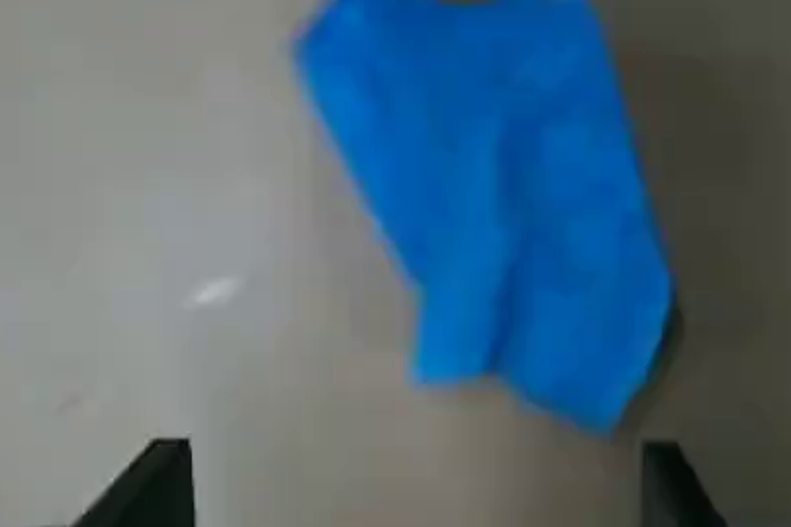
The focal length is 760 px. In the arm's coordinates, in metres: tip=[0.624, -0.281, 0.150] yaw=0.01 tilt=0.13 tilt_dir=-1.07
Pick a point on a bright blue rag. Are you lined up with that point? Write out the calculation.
Bright blue rag: pixel (478, 118)
Where the gripper would land: (423, 254)
Gap right in the picture: about 0.022 m
Gap up in the picture: about 0.051 m
Picture right, in the arm's axes = (cos(yaw), sin(yaw)) = (cos(0.01), sin(0.01)) = (1.000, 0.010)
Picture up, in the arm's axes = (-sin(yaw), cos(yaw)) = (-0.010, 1.000)
Move = gap right * picture right + gap up * picture up = 0.022 * (1.000, 0.010) + 0.051 * (-0.010, 1.000) = (0.021, 0.051) m
Target = tip + move = (0.624, -0.281) + (0.021, 0.051) = (0.645, -0.230) m
Length of the move = sqrt(0.021^2 + 0.051^2) = 0.055 m
Lined up (within 0.02 m)? 0.055 >= 0.02, so no
